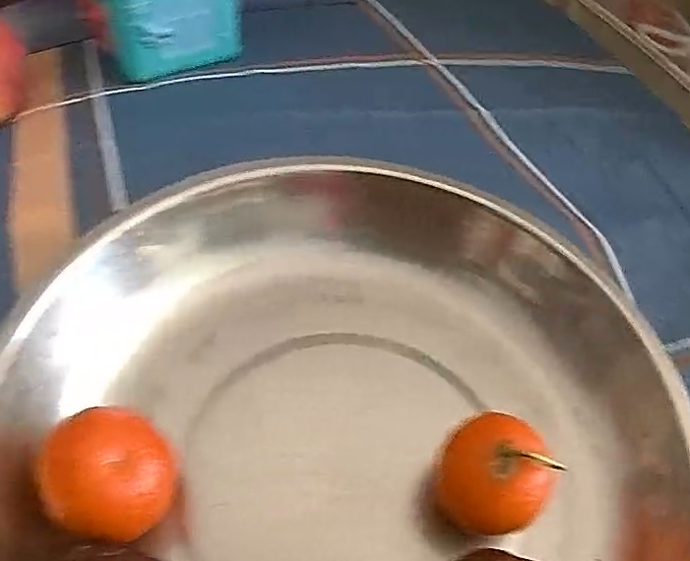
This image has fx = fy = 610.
Query: Camera-to-spot at pixel (x=391, y=414) range? A rough figure will do. Answer in a sentence.
Result: I'd estimate 198 mm.
Query: Which is nearer in depth, the spot at pixel (x=66, y=348) or the spot at pixel (x=521, y=183)? Answer in a sentence.
Result: That's the spot at pixel (x=66, y=348).
Query: When you look at this photo, can you tell me which of the two, the spot at pixel (x=512, y=492) or the spot at pixel (x=600, y=203), is positioned farther away from the camera that took it? Answer in a sentence.
Result: The spot at pixel (x=600, y=203) lies farther out.
Query: From where this photo was taken, how far away is the spot at pixel (x=588, y=182)? A rough figure will do. Tell me briefly.
Result: Close to 300 mm.
Query: Estimate the distance that separates the spot at pixel (x=66, y=348) and the spot at pixel (x=512, y=492). A rough figure will do. Tell me briefly.
Result: Roughly 143 mm in a straight line.
Query: Depth reading at the spot at pixel (x=6, y=126)? A rough figure will do. Answer in a sentence.
Result: The depth is 279 mm.
